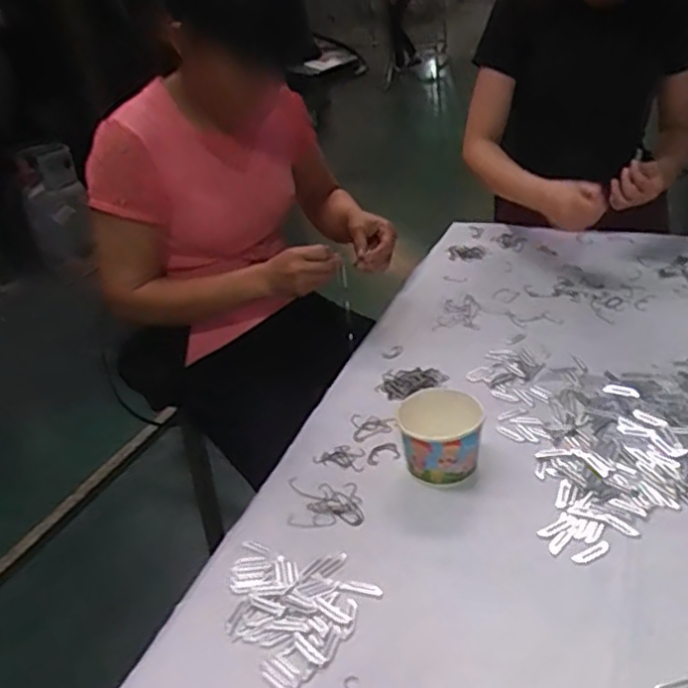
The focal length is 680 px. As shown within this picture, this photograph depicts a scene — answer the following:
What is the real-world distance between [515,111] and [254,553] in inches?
35.56

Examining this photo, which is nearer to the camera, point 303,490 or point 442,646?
point 442,646

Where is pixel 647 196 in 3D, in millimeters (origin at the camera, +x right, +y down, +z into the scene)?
(492, -239, 1097)

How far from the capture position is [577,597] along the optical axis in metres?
0.613

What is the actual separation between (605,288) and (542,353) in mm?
222

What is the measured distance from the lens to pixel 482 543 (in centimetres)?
67.6

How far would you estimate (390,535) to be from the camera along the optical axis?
692 millimetres

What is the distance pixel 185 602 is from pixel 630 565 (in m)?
0.422

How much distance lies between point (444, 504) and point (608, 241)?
729 millimetres

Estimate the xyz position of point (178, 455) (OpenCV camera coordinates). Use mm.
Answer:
(-466, 315, 1912)

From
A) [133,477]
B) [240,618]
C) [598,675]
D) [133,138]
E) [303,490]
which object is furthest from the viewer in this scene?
[133,477]

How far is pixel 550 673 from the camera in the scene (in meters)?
0.551

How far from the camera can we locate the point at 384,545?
68.1 centimetres

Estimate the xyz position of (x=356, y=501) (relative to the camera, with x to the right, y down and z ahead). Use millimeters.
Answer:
(13, 171, 736)

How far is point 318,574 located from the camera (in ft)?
2.141

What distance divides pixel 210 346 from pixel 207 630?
54.5 centimetres

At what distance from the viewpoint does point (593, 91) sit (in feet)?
3.862

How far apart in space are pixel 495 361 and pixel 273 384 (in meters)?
0.449

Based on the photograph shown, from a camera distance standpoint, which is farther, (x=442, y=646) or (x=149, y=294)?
(x=149, y=294)

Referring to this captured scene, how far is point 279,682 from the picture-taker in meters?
0.564

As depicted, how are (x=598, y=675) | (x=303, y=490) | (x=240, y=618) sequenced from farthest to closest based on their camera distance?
(x=303, y=490) → (x=240, y=618) → (x=598, y=675)

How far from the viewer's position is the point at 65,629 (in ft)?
5.354

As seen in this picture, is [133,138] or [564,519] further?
[133,138]
